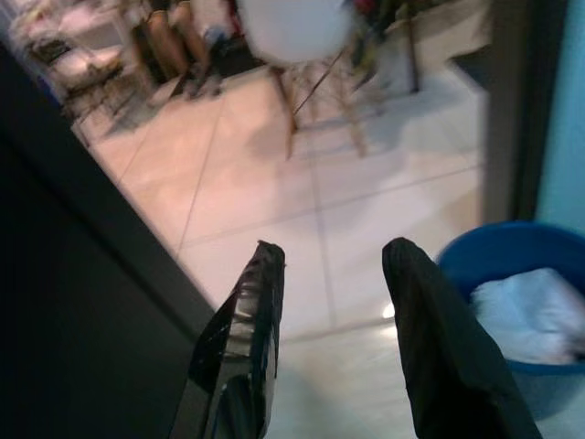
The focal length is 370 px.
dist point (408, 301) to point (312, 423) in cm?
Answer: 85.3
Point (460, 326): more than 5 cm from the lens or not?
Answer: yes
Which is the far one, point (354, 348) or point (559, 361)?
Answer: point (354, 348)
